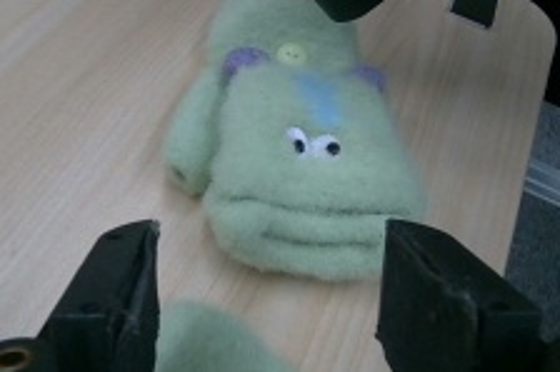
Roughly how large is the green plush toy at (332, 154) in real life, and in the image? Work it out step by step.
True span ≈ 8.8 cm
Endpoints: (189, 94), (422, 192)
Span in pixels = √((422 - 189)² + (192 - 94)²) = 253 px
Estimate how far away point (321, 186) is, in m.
0.16
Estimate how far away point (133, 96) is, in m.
0.20
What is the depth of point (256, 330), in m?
0.16
